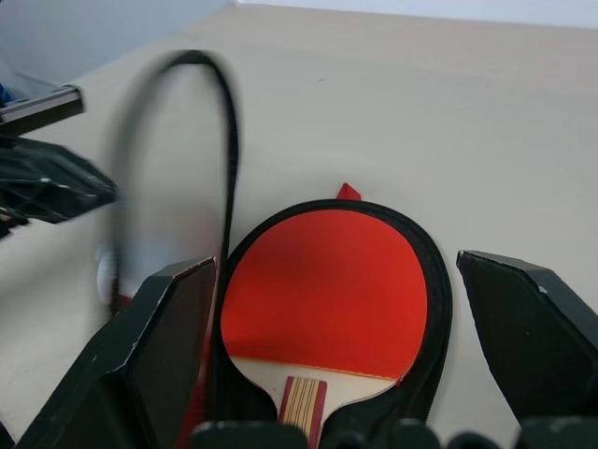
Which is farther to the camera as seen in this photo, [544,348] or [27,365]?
[27,365]

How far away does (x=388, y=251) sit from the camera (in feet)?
0.860

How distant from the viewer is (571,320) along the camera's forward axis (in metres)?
0.064

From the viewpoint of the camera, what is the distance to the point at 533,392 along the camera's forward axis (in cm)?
7.1

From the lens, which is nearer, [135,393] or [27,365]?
[135,393]

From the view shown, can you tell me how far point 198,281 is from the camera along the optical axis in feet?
0.287

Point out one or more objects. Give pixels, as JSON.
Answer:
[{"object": "table tennis paddle", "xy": [328, 291]}]

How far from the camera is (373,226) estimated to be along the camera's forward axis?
279mm

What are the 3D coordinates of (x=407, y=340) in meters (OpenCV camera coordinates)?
(0.067, 0.069, 0.217)

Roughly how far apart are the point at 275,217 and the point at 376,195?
3.39 inches

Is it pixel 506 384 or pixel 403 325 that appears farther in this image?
pixel 403 325

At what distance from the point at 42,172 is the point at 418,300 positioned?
21.3cm

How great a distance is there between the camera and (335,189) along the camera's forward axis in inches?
12.48

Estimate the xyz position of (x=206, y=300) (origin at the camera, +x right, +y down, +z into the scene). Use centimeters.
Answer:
(-2.2, 2.0, 9.4)

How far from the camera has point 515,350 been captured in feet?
0.251

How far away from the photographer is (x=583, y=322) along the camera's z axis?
6.3 cm

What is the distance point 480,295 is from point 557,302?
24 mm

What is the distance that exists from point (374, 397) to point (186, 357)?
15.4cm
